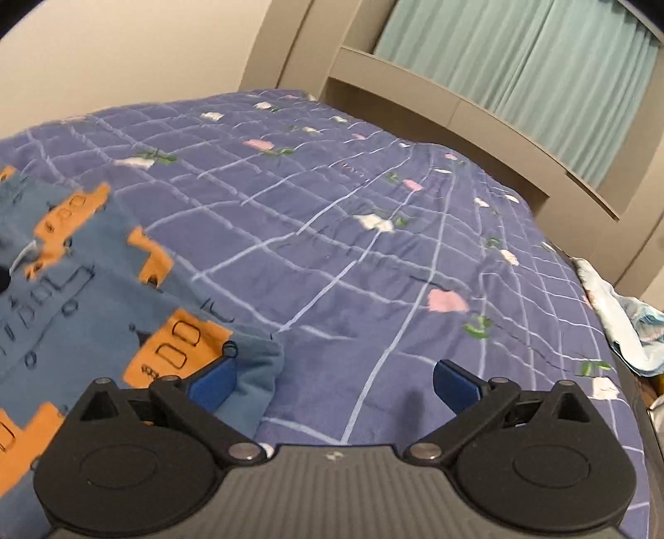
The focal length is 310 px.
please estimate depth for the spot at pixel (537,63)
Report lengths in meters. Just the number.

1.271

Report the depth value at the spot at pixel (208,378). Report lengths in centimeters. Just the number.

10.1

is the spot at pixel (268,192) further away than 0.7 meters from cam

No

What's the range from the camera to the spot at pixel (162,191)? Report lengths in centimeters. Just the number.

25.3

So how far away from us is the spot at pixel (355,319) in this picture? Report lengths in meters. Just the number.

0.214

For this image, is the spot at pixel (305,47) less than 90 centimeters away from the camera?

No

